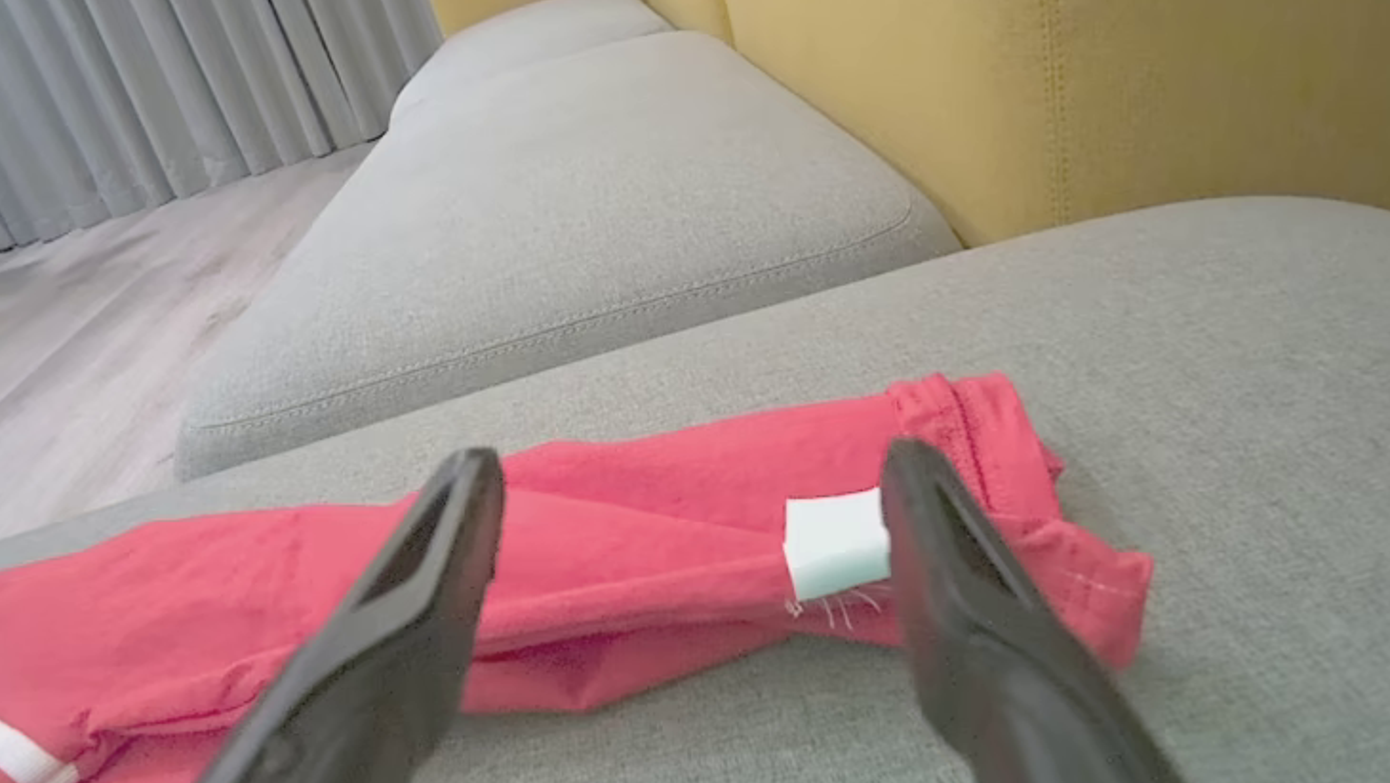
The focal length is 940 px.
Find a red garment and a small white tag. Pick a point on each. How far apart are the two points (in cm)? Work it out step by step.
Red garment: at (63, 679), depth ≈ 26.0 cm
Small white tag: at (834, 545), depth ≈ 20.9 cm
Difference in the image plane ≈ 21.2 cm
Depth difference = 26.0 - 20.9 = 5.1 cm
Straight-line distance = √(difference in the image plane² + depth difference²) = √(21.2² + 5.1²) = 21.8 cm
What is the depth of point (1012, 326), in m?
0.362
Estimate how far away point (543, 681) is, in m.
0.228
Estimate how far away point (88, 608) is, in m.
0.279
